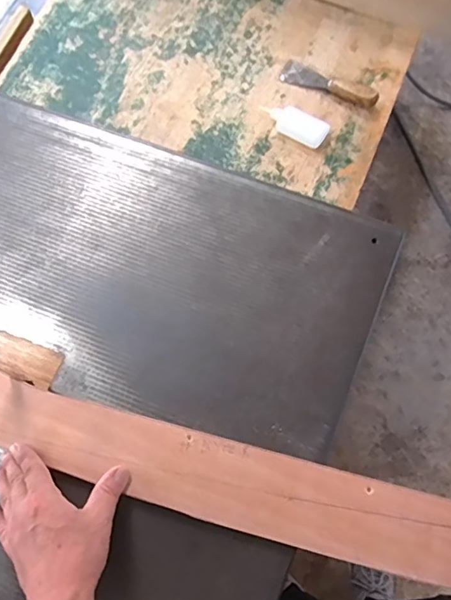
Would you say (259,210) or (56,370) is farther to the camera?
(259,210)

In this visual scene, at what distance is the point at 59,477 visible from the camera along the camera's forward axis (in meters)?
0.466

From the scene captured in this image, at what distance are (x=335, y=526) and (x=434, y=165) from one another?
1.548 meters

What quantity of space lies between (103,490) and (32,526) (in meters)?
0.069

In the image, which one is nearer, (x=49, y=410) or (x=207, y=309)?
(x=49, y=410)

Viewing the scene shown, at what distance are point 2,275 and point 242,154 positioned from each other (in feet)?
1.291

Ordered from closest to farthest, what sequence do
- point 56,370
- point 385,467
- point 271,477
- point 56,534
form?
point 56,534 → point 271,477 → point 56,370 → point 385,467

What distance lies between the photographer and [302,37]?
861 mm

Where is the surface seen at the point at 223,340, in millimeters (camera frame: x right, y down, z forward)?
(-3, 47, 539)

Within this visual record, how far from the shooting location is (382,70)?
2.723 feet

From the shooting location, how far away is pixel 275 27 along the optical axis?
2.852 ft

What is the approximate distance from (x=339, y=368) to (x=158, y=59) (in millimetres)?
606

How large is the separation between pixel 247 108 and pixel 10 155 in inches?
14.33

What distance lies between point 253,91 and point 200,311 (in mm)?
435

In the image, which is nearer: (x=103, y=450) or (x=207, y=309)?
(x=103, y=450)

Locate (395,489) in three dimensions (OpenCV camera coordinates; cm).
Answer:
(16.6, 18.7, 46.6)

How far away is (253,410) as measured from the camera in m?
0.508

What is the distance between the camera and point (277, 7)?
0.883 metres

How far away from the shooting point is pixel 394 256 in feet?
1.890

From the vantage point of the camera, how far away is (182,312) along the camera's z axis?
551 millimetres

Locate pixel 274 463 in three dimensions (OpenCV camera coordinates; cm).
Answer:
(4.9, 16.3, 47.2)

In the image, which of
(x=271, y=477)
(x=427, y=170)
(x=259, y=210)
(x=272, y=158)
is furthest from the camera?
(x=427, y=170)

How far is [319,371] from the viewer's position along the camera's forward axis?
52.2 cm
